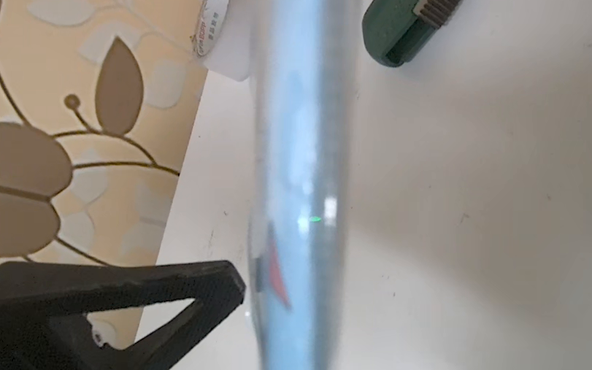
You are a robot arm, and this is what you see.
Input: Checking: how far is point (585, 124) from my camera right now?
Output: 0.196 meters.
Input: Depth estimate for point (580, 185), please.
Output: 0.191 meters.
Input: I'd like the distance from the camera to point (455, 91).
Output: 0.256 meters.
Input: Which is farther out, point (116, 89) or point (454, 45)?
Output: Point (116, 89).
